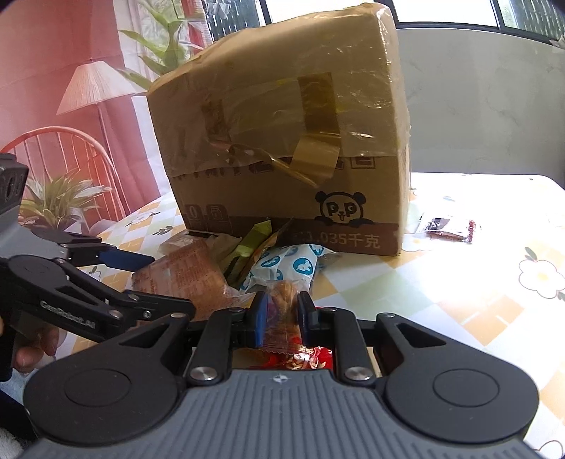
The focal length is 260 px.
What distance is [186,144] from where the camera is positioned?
0.279 m

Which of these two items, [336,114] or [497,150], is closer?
[336,114]

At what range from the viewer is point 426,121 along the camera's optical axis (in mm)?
1190

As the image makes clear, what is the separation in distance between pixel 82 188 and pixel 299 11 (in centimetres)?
158.8

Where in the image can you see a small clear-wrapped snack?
(283, 300)

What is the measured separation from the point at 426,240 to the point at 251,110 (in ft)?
0.703

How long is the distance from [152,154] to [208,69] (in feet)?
1.772

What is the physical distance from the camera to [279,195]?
10.16 inches

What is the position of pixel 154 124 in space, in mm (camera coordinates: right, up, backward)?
(-165, 143, -291)

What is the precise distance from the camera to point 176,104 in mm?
256

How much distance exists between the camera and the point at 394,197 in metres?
0.205

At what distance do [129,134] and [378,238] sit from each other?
0.666 metres

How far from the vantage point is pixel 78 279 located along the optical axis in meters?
0.133

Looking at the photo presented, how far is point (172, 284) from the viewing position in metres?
0.198

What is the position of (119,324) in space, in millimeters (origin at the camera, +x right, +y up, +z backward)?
(-89, -48, -118)

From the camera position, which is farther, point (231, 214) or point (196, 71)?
point (231, 214)

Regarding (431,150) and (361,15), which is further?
(431,150)

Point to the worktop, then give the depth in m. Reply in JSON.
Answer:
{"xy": [459, 282], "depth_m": 0.181}

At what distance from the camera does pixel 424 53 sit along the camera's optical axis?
3.230 feet
